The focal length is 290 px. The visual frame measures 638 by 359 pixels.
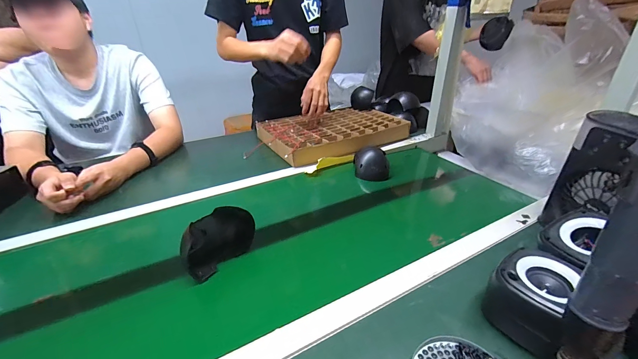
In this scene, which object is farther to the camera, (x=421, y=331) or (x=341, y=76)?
(x=341, y=76)

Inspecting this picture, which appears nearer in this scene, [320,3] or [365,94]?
[320,3]

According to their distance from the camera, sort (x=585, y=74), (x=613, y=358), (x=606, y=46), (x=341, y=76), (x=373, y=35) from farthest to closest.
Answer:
1. (x=341, y=76)
2. (x=373, y=35)
3. (x=585, y=74)
4. (x=606, y=46)
5. (x=613, y=358)

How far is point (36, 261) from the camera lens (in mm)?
760

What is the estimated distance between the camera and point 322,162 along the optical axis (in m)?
0.798

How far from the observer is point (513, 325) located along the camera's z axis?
1.264ft

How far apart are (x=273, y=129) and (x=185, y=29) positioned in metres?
1.408

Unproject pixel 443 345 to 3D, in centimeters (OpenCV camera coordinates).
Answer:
(15.9, 21.1, 37.4)

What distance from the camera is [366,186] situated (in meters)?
0.802

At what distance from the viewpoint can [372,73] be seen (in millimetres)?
2118

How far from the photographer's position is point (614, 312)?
0.650 feet

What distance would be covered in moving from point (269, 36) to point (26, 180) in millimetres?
771

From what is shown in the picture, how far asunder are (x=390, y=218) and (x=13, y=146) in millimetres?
1147

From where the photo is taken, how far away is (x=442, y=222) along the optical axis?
3.556 ft

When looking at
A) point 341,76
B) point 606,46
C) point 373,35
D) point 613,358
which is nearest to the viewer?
point 613,358

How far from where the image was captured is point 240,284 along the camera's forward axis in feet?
3.463

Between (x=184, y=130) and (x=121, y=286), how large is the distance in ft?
4.910

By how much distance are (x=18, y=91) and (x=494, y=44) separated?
1639 mm

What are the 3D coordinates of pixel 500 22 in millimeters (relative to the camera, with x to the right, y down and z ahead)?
(710, -615, 1148)

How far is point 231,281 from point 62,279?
48.1cm

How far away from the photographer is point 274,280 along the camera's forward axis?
1.124 meters

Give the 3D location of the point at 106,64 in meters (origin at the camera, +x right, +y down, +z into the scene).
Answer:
(-0.662, -0.357, 0.912)

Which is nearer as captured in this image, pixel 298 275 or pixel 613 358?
pixel 613 358
